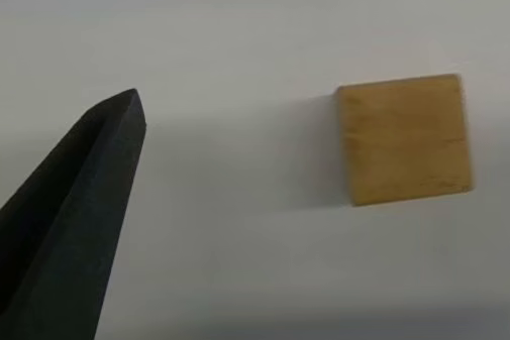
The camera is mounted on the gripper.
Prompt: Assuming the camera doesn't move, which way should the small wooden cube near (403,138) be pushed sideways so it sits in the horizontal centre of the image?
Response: Left.

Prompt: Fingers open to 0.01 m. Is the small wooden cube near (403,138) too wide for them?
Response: Yep.

